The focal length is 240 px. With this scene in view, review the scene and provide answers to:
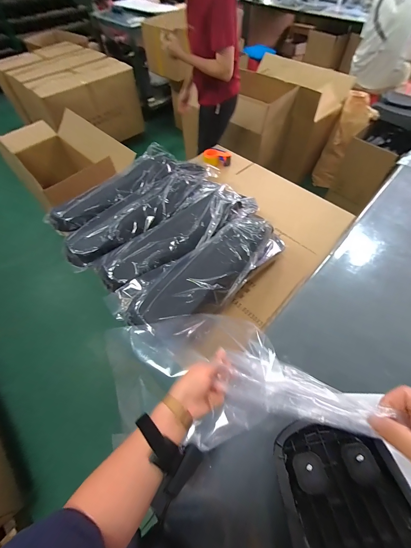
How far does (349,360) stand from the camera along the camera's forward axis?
1.845 feet

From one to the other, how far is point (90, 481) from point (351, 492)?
14.91 inches

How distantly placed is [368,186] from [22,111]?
278.3cm

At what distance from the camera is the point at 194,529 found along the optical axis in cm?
40.7

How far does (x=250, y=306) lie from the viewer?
88.2 centimetres

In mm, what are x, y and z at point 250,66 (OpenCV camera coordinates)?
(418, -1912, 2229)

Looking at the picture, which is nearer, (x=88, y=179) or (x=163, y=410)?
(x=163, y=410)

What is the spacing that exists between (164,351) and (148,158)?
2.692ft

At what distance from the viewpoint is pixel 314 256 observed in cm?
93.7

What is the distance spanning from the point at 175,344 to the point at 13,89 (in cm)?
253.1

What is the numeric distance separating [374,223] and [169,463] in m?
0.838

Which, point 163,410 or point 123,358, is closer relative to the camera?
point 163,410

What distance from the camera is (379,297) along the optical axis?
2.090 feet

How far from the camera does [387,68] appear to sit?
179.8 cm

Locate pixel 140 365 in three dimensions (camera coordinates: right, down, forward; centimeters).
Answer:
(-14.5, 20.5, 53.9)

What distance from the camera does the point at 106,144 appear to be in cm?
119.0

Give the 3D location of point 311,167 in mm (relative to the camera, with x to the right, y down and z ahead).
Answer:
(878, -881, 2001)

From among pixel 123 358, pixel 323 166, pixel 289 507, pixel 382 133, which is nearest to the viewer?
pixel 289 507

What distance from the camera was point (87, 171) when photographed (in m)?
1.154

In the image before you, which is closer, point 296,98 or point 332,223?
point 332,223

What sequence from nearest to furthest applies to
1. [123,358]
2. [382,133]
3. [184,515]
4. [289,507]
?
[289,507]
[184,515]
[123,358]
[382,133]

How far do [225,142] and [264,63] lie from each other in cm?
91.0

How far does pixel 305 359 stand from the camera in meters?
0.564
